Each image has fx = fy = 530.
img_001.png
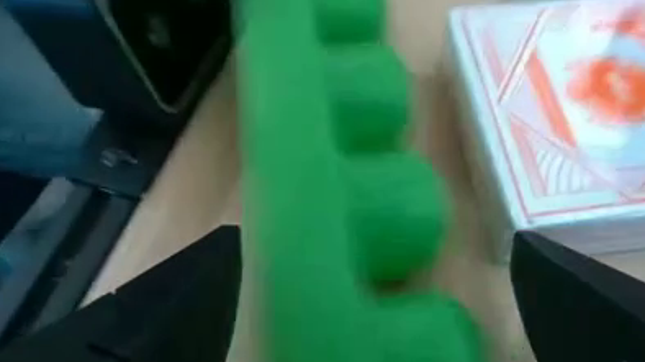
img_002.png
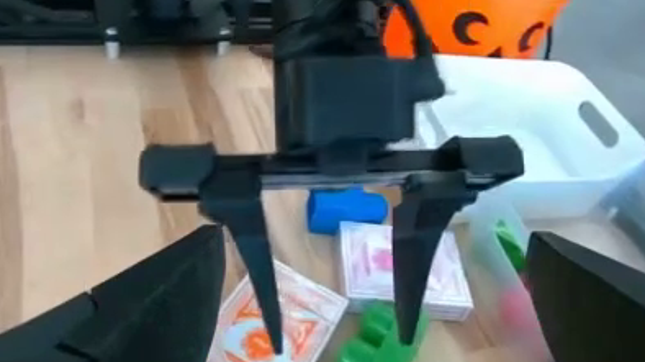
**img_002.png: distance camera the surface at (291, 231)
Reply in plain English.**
Somewhere near 40.6 centimetres.

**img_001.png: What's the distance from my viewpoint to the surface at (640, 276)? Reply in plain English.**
It's about 11.9 centimetres away.

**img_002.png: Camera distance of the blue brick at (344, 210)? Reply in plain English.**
Close to 39.5 centimetres.

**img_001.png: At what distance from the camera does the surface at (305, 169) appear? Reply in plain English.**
Around 10.0 centimetres.

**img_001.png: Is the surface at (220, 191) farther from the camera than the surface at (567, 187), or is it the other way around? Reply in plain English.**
Probably the surface at (220, 191).

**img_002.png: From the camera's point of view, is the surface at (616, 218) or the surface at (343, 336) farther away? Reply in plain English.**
The surface at (616, 218) is the farther one.

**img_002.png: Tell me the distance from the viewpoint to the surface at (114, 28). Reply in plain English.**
Around 48.7 centimetres.

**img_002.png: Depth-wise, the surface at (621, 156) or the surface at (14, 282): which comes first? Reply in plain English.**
The surface at (14, 282), it seems.

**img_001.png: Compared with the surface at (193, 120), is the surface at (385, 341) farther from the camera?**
no

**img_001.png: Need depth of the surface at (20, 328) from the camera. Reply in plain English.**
12.5 centimetres, roughly.

